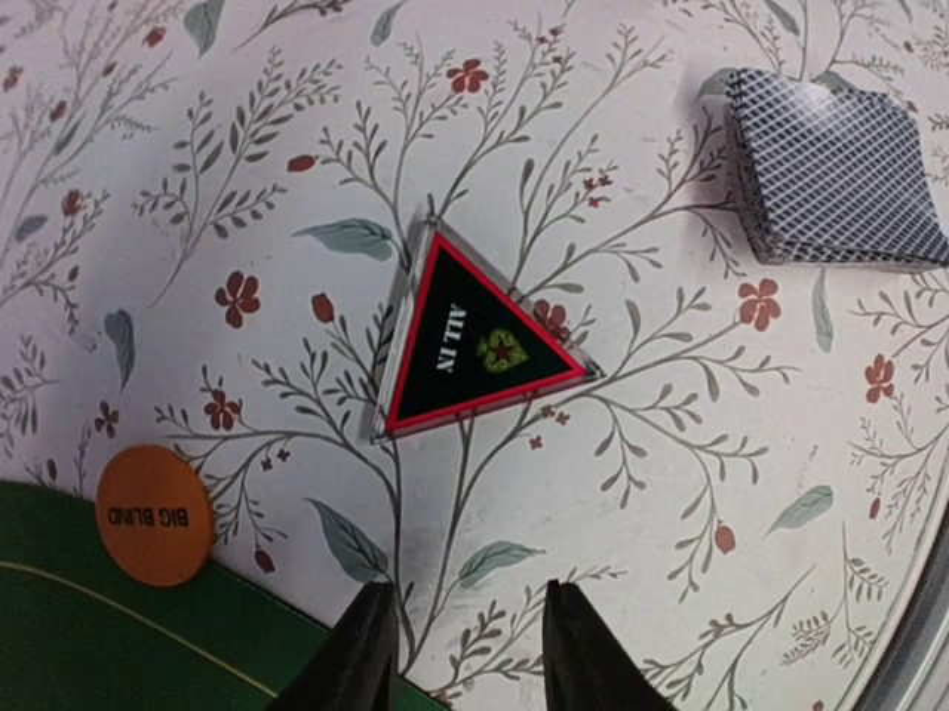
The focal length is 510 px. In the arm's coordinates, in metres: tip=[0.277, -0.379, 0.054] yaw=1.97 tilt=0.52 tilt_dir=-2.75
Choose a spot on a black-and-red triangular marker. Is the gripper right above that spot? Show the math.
Black-and-red triangular marker: pixel (475, 338)
Spot straight below the gripper: (472, 537)
Error right in the picture ≈ 0.001 m
Error up in the picture ≈ 0.058 m
Picture right, in the arm's axes = (cos(yaw), sin(yaw)) = (cos(1.97), sin(1.97)) = (-0.389, 0.921)
Picture up, in the arm's axes = (-sin(yaw), cos(yaw)) = (-0.921, -0.389)
Move = error right * picture right + error up * picture up = 0.001 * (-0.389, 0.921) + 0.058 * (-0.921, -0.389) = (-0.054, -0.022) m
Target = tip + move = (0.277, -0.379) + (-0.054, -0.022) = (0.223, -0.401) m
Distance to move = sqrt((-0.054)^2 + (-0.022)^2) = 0.058 m
Lined up (within 0.02 m)? 0.058 >= 0.02, so no
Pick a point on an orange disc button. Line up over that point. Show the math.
Orange disc button: pixel (153, 514)
Spot straight below the gripper: (472, 537)
Error right in the picture ≈ -0.105 m
Error up in the picture ≈ 0.000 m
Picture right, in the arm's axes = (cos(yaw), sin(yaw)) = (cos(1.97), sin(1.97)) = (-0.389, 0.921)
Picture up, in the arm's axes = (-sin(yaw), cos(yaw)) = (-0.921, -0.389)
Move = error right * picture right + error up * picture up = -0.105 * (-0.389, 0.921) + 0.000 * (-0.921, -0.389) = (0.041, -0.097) m
Target = tip + move = (0.277, -0.379) + (0.041, -0.097) = (0.318, -0.476) m
Distance to move = sqrt(0.041^2 + (-0.097)^2) = 0.105 m
Lined up to begin with (within 0.02 m)? 0.105 >= 0.02, so no
